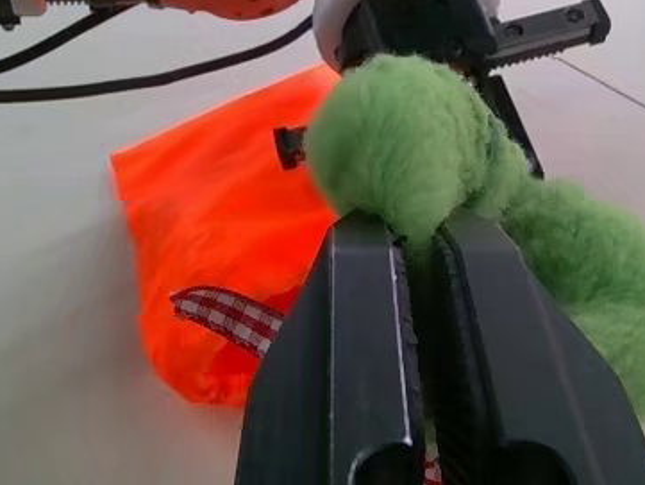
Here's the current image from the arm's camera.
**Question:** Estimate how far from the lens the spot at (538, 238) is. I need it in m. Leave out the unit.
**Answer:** 0.11

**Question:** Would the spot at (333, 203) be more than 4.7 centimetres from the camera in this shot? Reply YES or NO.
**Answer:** YES.

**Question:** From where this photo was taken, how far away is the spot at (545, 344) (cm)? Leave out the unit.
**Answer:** 7

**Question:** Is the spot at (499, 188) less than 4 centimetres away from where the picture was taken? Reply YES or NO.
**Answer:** NO.

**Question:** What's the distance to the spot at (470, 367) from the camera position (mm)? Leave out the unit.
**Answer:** 65

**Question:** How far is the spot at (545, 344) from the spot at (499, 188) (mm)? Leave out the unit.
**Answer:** 42

